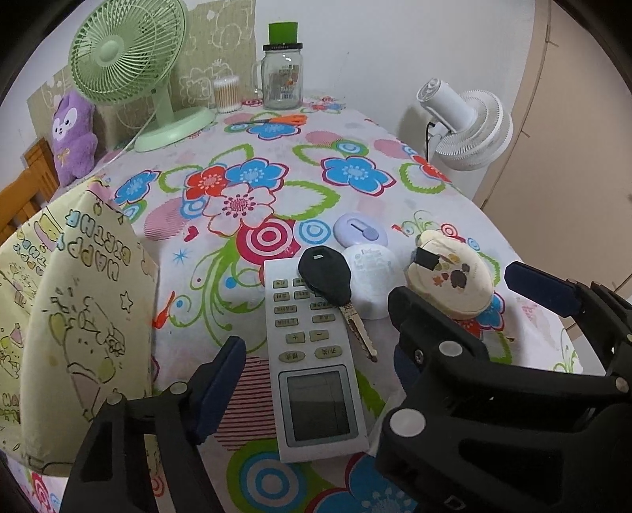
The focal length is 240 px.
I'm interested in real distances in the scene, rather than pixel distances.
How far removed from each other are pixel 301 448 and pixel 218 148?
0.348 meters

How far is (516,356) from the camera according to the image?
136mm

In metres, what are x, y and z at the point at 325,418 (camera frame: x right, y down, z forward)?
(0.003, 0.068, 0.103)

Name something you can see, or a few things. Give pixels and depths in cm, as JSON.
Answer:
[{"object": "remote control", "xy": [308, 355], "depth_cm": 12.0}]

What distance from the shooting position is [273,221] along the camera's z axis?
7.91 inches

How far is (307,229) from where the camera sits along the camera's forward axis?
196mm

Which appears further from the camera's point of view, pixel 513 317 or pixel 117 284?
pixel 513 317

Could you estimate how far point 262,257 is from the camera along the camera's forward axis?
17.9cm

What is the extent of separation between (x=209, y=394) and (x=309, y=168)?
24.2 centimetres

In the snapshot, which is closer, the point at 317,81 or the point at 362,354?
the point at 362,354

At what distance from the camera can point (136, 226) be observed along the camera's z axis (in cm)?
19.8

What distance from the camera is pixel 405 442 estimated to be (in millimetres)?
37

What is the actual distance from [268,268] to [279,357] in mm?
58

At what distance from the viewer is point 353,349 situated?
142 mm

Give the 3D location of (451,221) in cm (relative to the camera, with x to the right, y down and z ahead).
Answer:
(13.3, -5.4, 21.3)

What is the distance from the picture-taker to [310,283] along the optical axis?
13.3cm

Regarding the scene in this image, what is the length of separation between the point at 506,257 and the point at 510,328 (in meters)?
0.082

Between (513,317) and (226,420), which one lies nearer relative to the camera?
(226,420)
